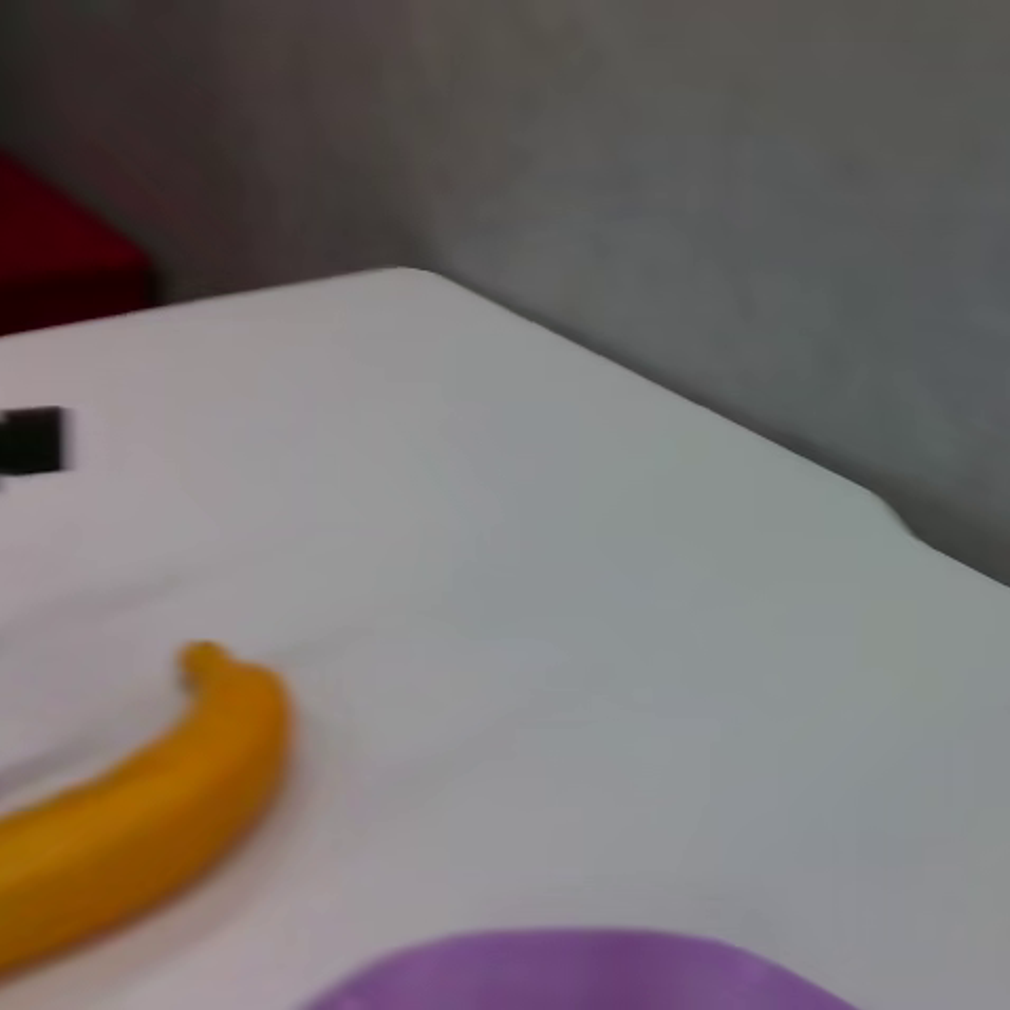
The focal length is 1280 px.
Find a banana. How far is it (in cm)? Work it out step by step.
Position in the image: (140, 812)
Edges: (90, 777), (188, 886)
Span in pixels = √((188 - 90)² + (886 - 777)²) = 147 px
Real span ≈ 4.4 cm
Depth = focal length · real span / span in pixels = 1280 · 4.4 / 147 = 38.3 cm
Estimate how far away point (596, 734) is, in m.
0.485
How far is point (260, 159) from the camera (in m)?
1.047
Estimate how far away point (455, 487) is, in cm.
64.1
